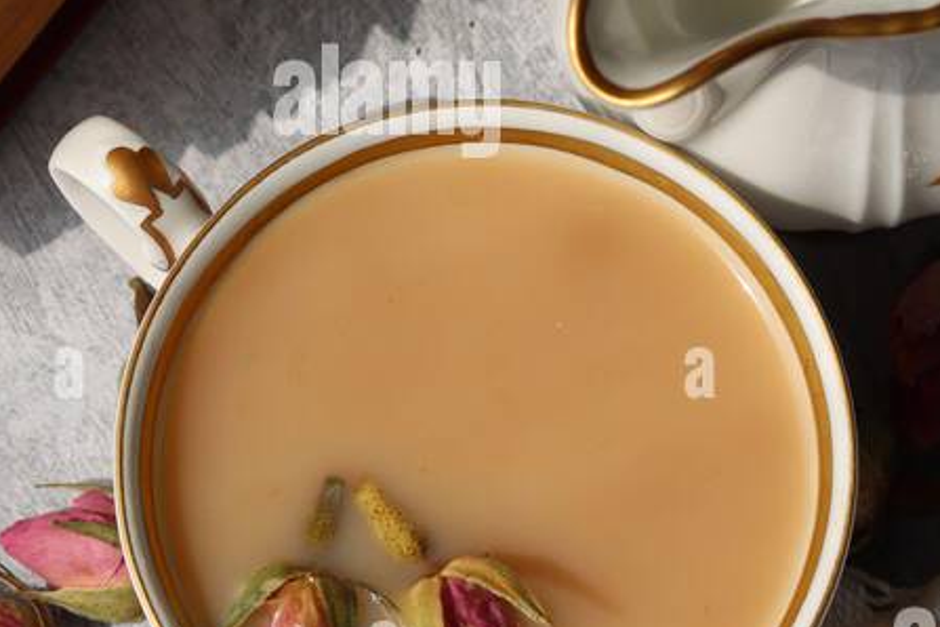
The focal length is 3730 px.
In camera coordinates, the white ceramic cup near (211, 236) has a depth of 465 mm.
